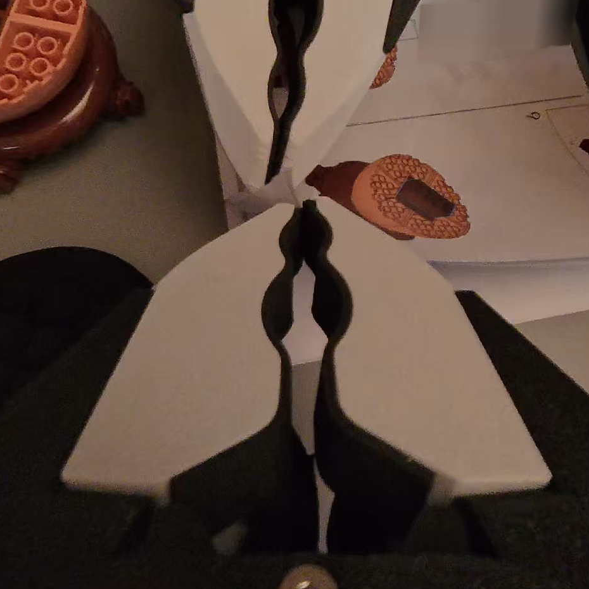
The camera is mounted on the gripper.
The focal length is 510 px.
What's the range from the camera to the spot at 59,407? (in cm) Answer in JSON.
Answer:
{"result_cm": 7.6}
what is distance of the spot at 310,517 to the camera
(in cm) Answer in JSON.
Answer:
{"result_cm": 19.6}
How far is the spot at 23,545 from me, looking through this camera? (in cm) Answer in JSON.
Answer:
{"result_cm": 6.1}
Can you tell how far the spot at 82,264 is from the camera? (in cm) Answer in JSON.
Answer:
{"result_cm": 19.7}
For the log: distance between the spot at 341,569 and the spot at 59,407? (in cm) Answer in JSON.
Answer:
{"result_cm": 4.5}
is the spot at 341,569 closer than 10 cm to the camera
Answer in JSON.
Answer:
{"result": true}
